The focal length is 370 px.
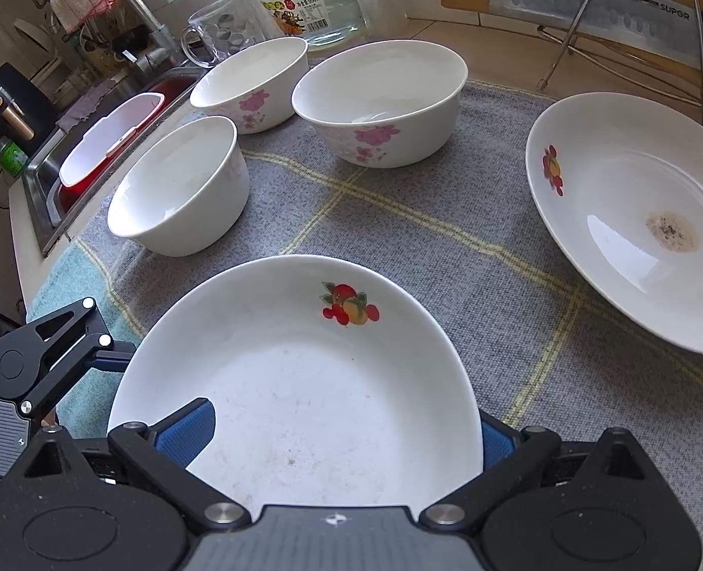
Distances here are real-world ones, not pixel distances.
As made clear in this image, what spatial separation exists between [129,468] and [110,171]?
0.42 metres

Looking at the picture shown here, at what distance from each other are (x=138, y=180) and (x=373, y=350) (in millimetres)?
216

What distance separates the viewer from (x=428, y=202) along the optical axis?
204 millimetres

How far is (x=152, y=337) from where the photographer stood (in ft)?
0.50

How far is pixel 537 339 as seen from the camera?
0.15 m

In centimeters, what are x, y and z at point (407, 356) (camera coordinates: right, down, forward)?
(2.0, 2.5, 13.0)

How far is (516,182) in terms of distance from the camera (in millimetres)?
195

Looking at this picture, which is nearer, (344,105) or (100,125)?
(344,105)

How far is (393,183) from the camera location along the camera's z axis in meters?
0.22

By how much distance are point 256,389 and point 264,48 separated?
0.30 m

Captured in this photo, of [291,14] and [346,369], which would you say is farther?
[291,14]

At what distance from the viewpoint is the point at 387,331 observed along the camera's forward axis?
13.6cm

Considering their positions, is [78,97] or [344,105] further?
[78,97]

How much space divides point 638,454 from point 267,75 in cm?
36.3

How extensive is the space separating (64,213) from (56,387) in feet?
1.31

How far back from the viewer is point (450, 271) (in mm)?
178

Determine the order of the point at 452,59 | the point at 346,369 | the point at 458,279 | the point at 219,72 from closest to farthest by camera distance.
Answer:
the point at 346,369
the point at 458,279
the point at 452,59
the point at 219,72

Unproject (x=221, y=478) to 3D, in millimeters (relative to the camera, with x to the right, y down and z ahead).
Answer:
(-54, 79, 133)

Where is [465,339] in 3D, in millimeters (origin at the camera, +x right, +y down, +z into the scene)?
(51, 23, 159)

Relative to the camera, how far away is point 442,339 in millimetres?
119

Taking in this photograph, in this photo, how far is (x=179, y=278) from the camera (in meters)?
0.23

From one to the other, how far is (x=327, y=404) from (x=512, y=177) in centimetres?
16.2

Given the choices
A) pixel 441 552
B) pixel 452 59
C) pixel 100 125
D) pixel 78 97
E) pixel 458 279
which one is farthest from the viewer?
pixel 78 97
